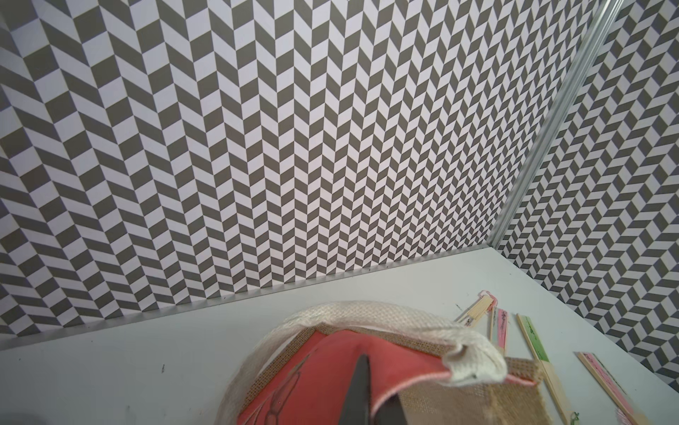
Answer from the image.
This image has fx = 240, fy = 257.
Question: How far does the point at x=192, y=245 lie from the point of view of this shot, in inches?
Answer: Close to 16.0 inches.

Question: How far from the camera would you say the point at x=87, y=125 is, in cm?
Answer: 28.2 centimetres.

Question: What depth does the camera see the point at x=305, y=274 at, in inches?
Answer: Around 21.7 inches.

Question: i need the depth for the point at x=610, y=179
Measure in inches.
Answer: Somewhere near 22.3 inches.

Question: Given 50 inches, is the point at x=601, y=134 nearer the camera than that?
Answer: Yep.

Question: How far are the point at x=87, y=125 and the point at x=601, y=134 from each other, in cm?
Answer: Approximately 96.3 centimetres.

